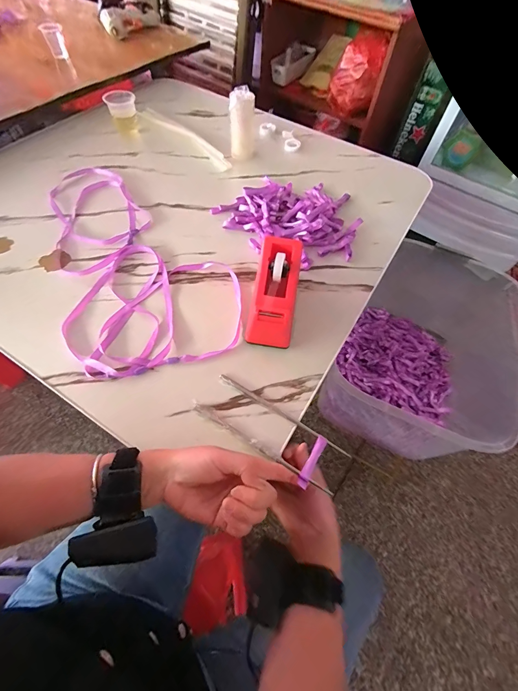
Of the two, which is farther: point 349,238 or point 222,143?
point 222,143

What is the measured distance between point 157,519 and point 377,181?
763 millimetres

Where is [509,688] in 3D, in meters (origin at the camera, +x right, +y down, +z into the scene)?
(0.652, 0.891, 0.783)

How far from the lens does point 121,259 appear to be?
48.4cm

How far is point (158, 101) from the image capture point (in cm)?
78.2

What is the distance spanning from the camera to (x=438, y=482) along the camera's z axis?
1.026 m

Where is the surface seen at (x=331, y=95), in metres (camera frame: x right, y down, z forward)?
(0.339, -1.169, 1.409)

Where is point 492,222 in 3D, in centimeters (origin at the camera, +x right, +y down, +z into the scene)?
(107.0, -56.2, 137.9)

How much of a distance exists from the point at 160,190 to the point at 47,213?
21.3cm

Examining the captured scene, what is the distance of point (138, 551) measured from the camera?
26.9 centimetres

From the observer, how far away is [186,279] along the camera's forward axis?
1.562 ft

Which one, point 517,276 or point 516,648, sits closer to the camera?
point 516,648

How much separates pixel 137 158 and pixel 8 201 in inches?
10.22

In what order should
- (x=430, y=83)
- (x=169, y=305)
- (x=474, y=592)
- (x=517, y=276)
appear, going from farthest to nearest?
(x=517, y=276), (x=430, y=83), (x=474, y=592), (x=169, y=305)

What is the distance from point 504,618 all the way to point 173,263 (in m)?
1.294

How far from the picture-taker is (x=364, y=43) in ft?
4.088

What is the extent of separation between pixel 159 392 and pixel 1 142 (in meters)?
0.704

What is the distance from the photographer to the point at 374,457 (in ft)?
3.392

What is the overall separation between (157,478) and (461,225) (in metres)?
1.730

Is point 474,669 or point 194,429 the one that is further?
point 474,669

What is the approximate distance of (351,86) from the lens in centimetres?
133.3

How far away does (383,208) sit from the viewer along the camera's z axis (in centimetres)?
60.8

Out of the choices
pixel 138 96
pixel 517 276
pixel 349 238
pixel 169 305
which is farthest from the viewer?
pixel 517 276
